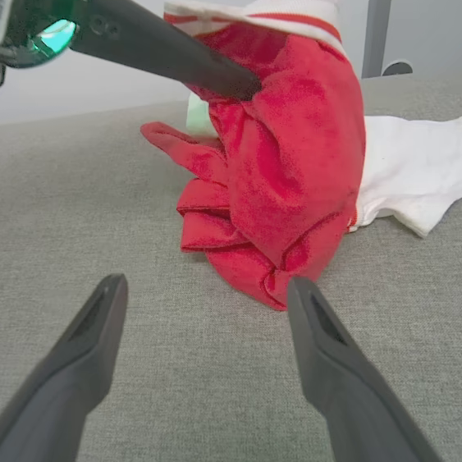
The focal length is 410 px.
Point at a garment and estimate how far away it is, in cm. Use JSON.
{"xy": [266, 206], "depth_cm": 18.8}
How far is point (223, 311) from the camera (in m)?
0.222
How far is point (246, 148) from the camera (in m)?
0.193
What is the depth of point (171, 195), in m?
0.294
